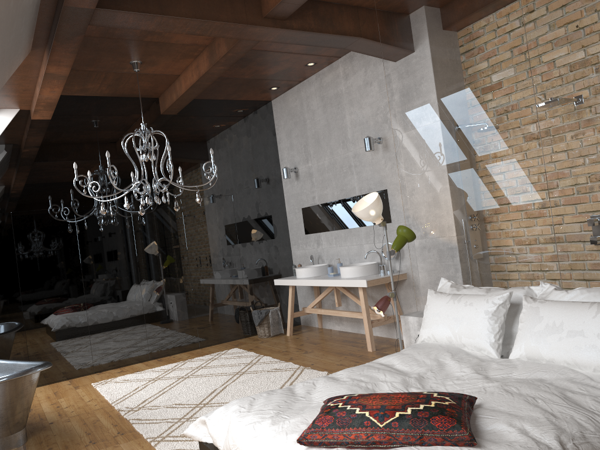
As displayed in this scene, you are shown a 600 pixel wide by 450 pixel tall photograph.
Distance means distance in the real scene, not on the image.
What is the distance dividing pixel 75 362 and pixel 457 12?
5439 millimetres

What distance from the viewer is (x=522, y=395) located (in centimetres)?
243

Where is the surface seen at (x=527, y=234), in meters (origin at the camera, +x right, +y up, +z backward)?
(1.59, -0.06, -3.64)

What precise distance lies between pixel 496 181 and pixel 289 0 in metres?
2.11

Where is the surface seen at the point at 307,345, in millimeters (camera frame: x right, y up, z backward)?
(87, -1434, -6159)

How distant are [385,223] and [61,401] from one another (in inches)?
142

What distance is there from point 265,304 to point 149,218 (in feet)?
6.67

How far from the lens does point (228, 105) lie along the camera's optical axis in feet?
24.2

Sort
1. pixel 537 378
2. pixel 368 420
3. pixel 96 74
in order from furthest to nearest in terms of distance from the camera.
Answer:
pixel 96 74 → pixel 537 378 → pixel 368 420

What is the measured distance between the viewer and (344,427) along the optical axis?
219cm

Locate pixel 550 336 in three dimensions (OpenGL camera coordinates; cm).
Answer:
(139, -62, -289)

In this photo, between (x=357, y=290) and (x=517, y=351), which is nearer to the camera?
(x=517, y=351)

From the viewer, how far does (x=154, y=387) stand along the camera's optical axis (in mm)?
5128

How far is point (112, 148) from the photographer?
6.51 metres

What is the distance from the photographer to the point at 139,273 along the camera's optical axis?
6548 mm

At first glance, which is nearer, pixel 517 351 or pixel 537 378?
pixel 537 378

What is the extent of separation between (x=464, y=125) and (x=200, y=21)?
2.21m

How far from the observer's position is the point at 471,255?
4.07m

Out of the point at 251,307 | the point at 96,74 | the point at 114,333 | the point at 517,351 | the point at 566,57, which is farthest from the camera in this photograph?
the point at 251,307

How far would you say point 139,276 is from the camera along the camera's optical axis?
21.5 ft

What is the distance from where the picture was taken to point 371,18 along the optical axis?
4954mm

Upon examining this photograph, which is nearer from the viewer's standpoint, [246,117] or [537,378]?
[537,378]

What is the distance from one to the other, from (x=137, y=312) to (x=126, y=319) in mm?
155
